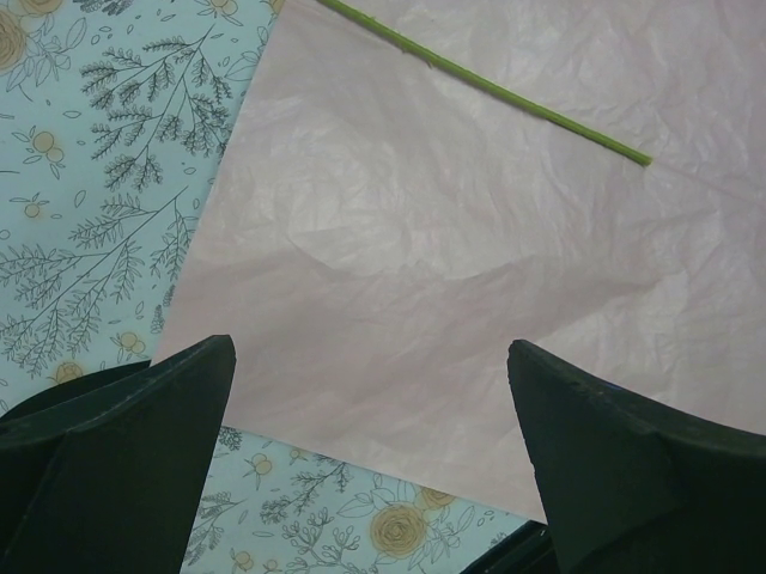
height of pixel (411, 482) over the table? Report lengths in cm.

0.0 cm.

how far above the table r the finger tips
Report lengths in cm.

15.9 cm.

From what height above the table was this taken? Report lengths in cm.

30.6 cm.

